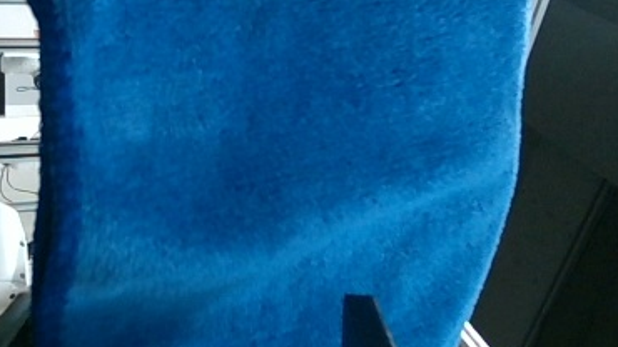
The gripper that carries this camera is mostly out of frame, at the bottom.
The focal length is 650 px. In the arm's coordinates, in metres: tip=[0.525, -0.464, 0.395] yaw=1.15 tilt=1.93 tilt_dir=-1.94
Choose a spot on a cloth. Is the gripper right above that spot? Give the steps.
Cloth: pixel (278, 140)
Going straight down, the gripper lands at: (196, 343)
Offset right in the image: about 0.021 m
Offset up in the image: about -0.053 m (measured in the arm's xy plane; from this camera angle, the point appears above the landing spot)
Image right, in the arm's axes = (cos(yaw), sin(yaw)) = (cos(1.15), sin(1.15)) = (0.408, 0.913)
Image up, in the arm's axes = (-sin(yaw), cos(yaw)) = (-0.913, 0.408)
Move = offset right * image right + offset up * image up = 0.021 * (0.408, 0.913) + (-0.053) * (-0.913, 0.408) = (0.057, -0.002) m
Goal = tip + move = (0.525, -0.464) + (0.057, -0.002) = (0.582, -0.466) m
Length of the move = sqrt(0.057^2 + (-0.002)^2) = 0.057 m
Lined up (within 0.02 m)? 0.057 >= 0.02, so no
